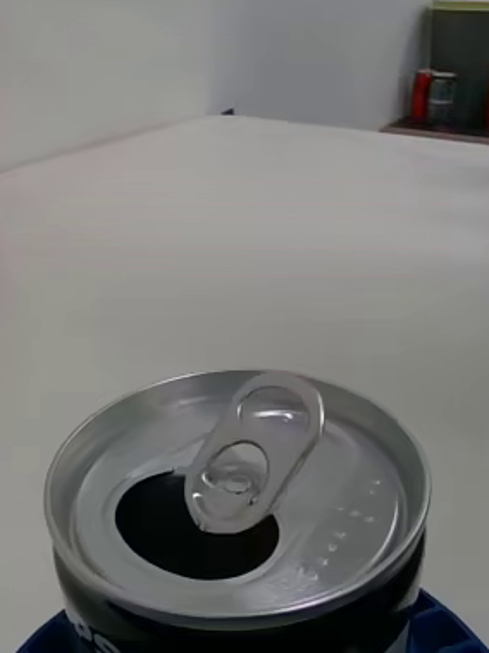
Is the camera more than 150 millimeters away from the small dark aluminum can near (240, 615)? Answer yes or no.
No
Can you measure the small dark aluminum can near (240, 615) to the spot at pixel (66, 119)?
Around 703 millimeters
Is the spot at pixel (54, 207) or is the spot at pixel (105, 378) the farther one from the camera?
The spot at pixel (54, 207)
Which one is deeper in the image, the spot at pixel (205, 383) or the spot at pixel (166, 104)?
The spot at pixel (166, 104)
